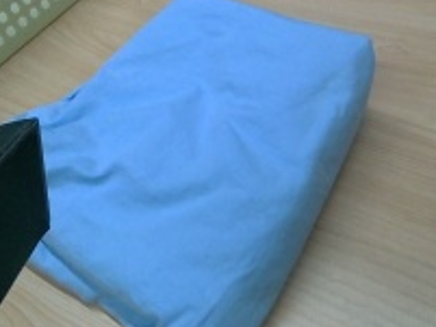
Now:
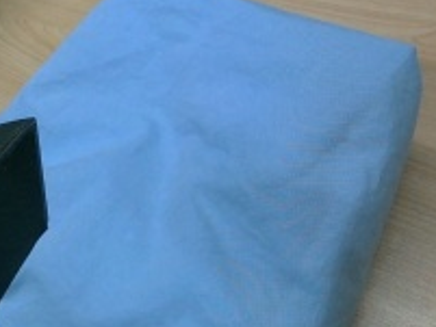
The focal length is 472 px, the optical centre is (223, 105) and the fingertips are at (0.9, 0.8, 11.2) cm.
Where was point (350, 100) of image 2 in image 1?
[328, 67]
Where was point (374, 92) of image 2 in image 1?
[343, 62]
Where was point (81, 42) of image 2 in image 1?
[146, 36]
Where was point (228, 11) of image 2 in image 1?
[252, 16]
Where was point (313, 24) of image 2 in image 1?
[307, 25]
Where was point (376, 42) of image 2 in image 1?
[346, 35]
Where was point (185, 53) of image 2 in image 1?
[221, 43]
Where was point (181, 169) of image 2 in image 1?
[217, 110]
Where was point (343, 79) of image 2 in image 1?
[325, 55]
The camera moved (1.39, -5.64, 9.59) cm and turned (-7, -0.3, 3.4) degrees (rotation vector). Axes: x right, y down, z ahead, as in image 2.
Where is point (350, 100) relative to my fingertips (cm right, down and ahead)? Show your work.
In image 1: (328, 67)
Lens distortion: small
Without the rotation = (328, 67) rotated by (7, 0.3, -3.4) degrees = (328, 2)
Shift in y = 2 - 100 = -98 px
Pixels from centre = 2 - 105 = -103 px
Depth = (focal length * move down - pixels from centre * move ahead) / shift = (472 * (-5.64) - (-103) * 9.59) / (-98) = (-2662.08 - (-987.77)) / (-98) = -1674.31 / (-98) = 17.1 cm
Right of the camera = (x - centre x) * depth / focal length = (350 - 223) * 17.1 / 472 = 4.6 cm
Down from the camera = (y - centre y) * depth / focal length = (100 - 105) * 17.1 / 472 = -0.2 cm
Offset = (right, down, depth) - fingertips = (4.6, -0.2, 17.1) - (0.9, 0.8, 11.2) = (3.7, -1.0, 5.9) cm
Would closing now pinch that exact spot? no
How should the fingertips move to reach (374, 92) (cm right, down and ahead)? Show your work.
In image 1: (343, 62)
Lens distortion: small
Without the rotation = (343, 62) rotated by (7, 0.3, -3.4) degrees = (343, -5)
Shift in y = -5 - 92 = -97 px
Pixels from centre = -5 - 105 = -110 px
Depth = (focal length * move down - pixels from centre * move ahead) / shift = (472 * (-5.64) - (-110) * 9.59) / (-97) = (-2662.08 - (-1054.9)) / (-97) = -1607.18 / (-97) = 16.6 cm
Right of the camera = (x - centre x) * depth / focal length = (374 - 223) * 16.6 / 472 = 5.3 cm
Down from the camera = (y - centre y) * depth / focal length = (92 - 105) * 16.6 / 472 = -0.5 cm
Offset = (right, down, depth) - fingertips = (5.3, -0.5, 16.6) - (0.9, 0.8, 11.2) = (4.4, -1.3, 5.4) cm
Would closing now pinch that exact spot? no
